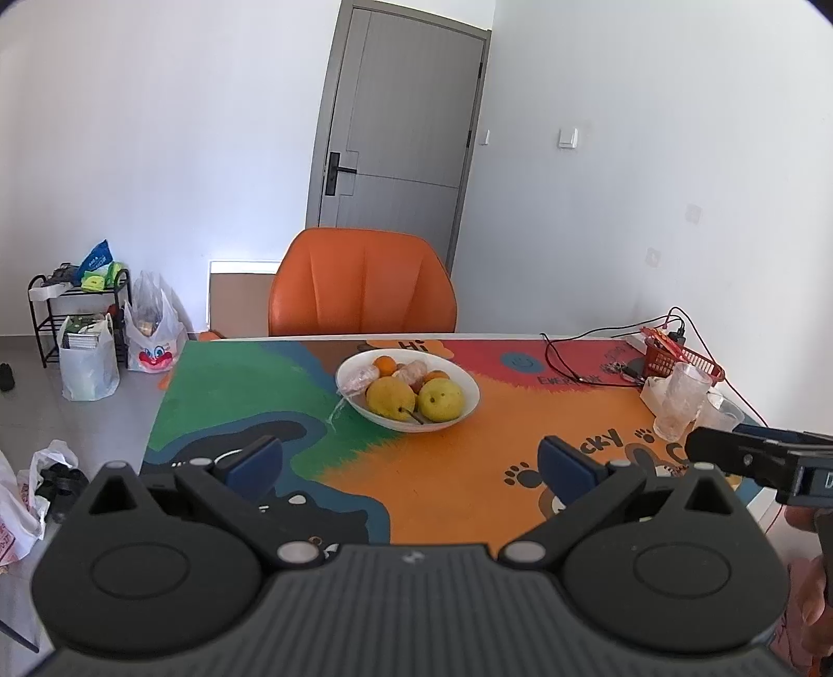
Determine whether the yellow fruit seen at (441,398) is wider than 3 cm. (Y/N) Y.
Estimate the true distance between the white plate seen at (403,426) and the small round brownish fruit seen at (389,363). 13.8 cm.
For this photo, is the small round brownish fruit seen at (389,363) or the white plate closer to the camera? The white plate.
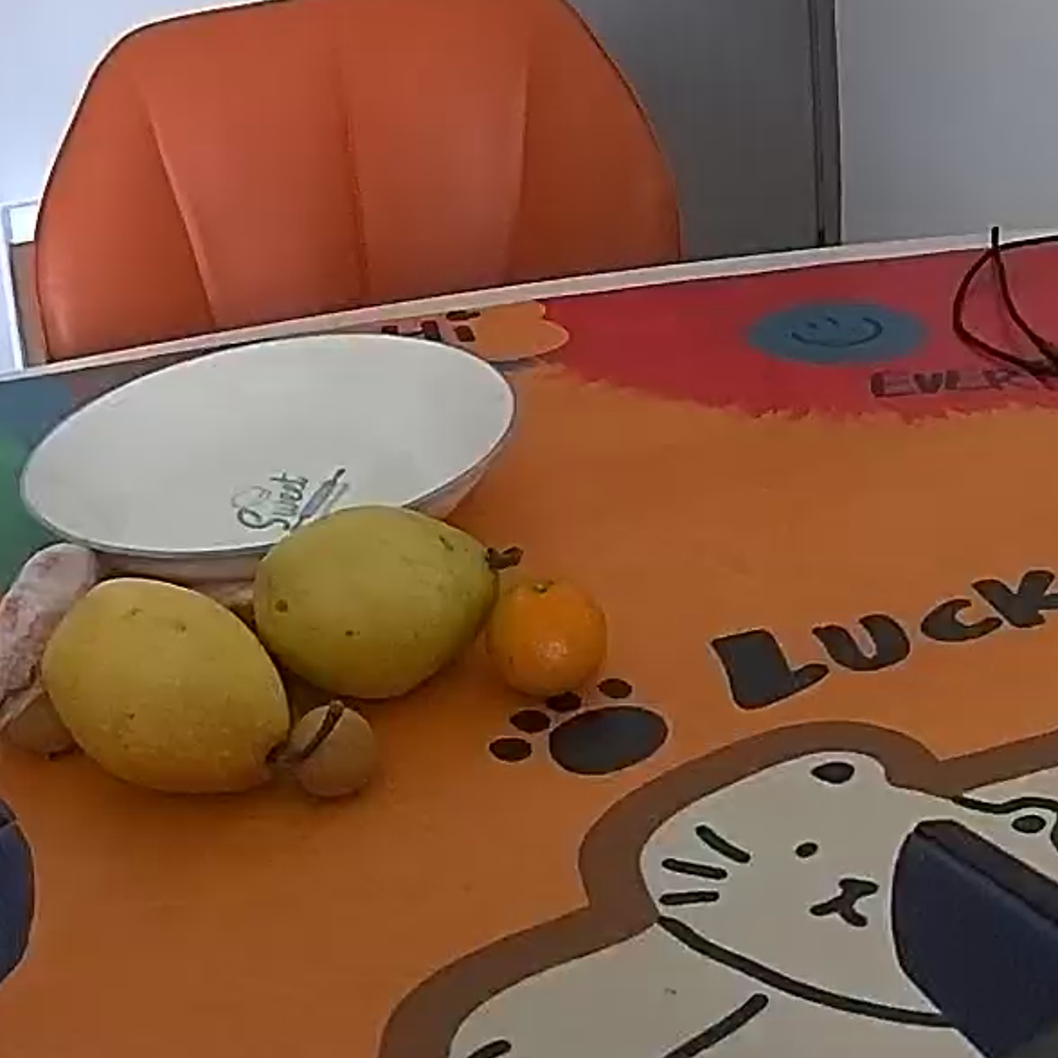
Estimate the true distance between the white plate seen at (193,466) and the yellow fruit seen at (162,686). 22.1 cm.
For this photo, is the yellow fruit seen at (162,686) or the white plate closer to the camera? The yellow fruit.
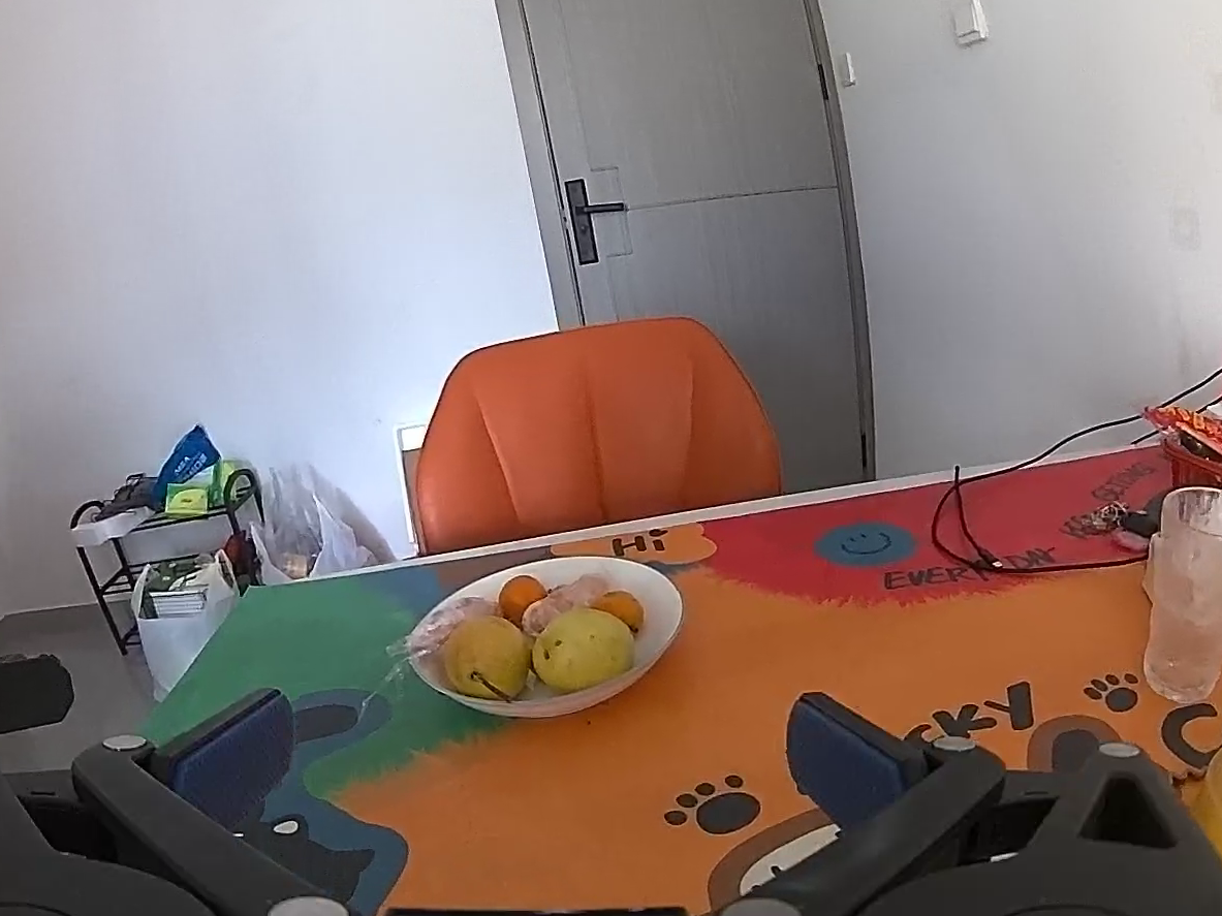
Estimate the true distance between the white bowl seen at (655,593) and the fruit seen at (586,649). 11.7 cm.
For this photo, is the white bowl or the fruit seen at (586,649) closer to the camera? The fruit.
